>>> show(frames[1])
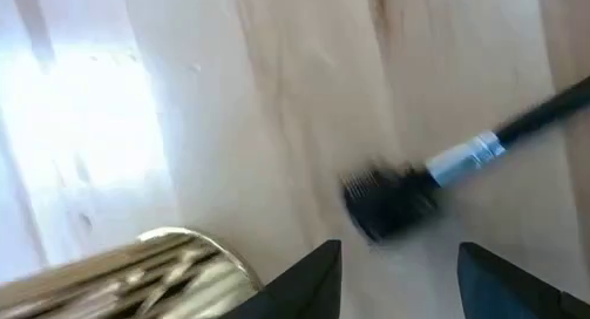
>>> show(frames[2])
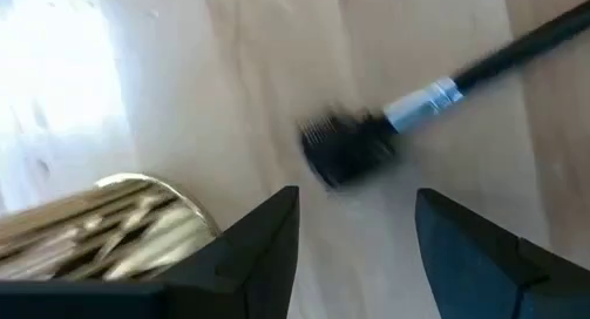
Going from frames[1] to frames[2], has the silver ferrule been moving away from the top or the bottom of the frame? The bottom.
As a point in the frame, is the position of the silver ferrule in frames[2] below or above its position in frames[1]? Above.
